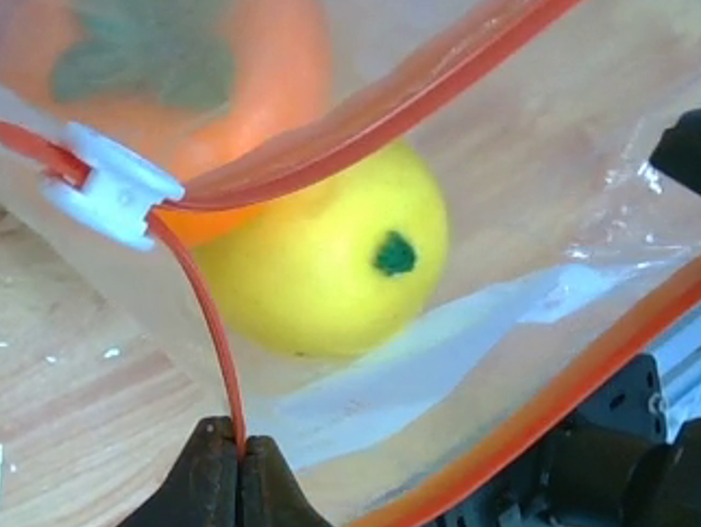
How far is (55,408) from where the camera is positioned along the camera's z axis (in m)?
0.328

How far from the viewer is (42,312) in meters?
0.323

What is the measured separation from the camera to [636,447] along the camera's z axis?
18.79 inches

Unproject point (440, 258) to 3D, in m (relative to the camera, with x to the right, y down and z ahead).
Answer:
(0.026, -0.001, 0.264)

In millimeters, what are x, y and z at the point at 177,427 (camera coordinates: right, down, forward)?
(-76, 72, 363)

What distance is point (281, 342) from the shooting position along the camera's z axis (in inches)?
9.83

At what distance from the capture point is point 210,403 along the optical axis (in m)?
0.373

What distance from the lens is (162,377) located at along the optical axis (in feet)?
1.175

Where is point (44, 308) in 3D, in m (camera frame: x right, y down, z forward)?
(-0.121, 0.017, 0.324)

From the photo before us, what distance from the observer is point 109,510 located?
34.5 cm

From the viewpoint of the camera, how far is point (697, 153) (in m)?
0.218

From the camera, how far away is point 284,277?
9.46 inches
